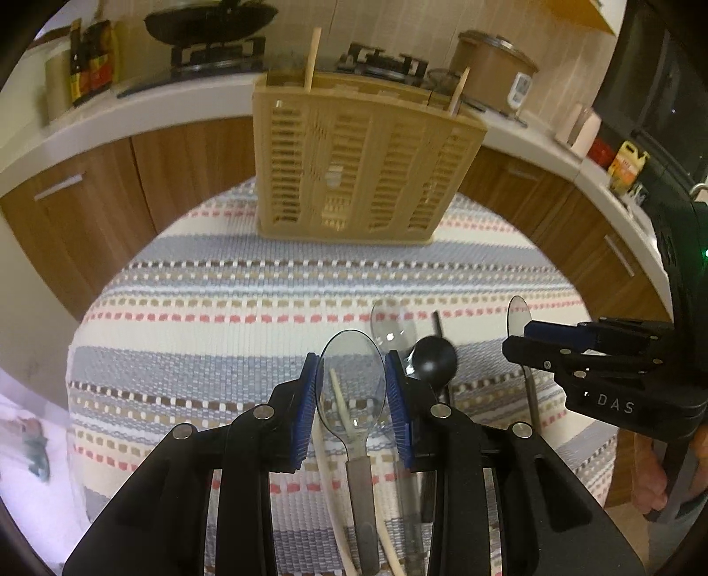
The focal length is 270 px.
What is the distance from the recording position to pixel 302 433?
7.6 cm

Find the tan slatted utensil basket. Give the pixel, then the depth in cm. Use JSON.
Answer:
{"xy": [363, 164], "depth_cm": 19.3}

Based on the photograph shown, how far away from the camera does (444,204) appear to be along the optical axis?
243 millimetres

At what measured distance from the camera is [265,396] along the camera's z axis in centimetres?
17.1

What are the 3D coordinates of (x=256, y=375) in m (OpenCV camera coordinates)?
(-0.069, 0.058, 0.179)

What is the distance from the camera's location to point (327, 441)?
16.2 centimetres

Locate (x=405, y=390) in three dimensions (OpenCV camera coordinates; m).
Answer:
(0.018, 0.034, 0.091)

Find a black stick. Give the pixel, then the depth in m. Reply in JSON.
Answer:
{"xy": [436, 321], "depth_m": 0.231}

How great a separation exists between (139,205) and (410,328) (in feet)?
1.55

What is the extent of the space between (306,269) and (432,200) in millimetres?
133

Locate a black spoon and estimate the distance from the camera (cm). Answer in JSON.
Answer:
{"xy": [436, 359], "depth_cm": 19.4}

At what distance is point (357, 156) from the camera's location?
0.613 feet

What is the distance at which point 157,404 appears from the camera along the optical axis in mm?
148

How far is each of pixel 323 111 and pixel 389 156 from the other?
0.205 ft

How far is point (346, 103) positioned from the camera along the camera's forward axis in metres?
0.15

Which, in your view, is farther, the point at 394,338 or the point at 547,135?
the point at 547,135

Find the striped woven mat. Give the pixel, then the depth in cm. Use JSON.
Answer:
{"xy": [221, 310], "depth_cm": 20.1}

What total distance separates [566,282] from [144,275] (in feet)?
1.71

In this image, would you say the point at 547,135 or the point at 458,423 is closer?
the point at 458,423

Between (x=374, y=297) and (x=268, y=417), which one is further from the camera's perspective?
(x=374, y=297)

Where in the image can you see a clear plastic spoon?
(349, 381)

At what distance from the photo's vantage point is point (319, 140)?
17.2 cm
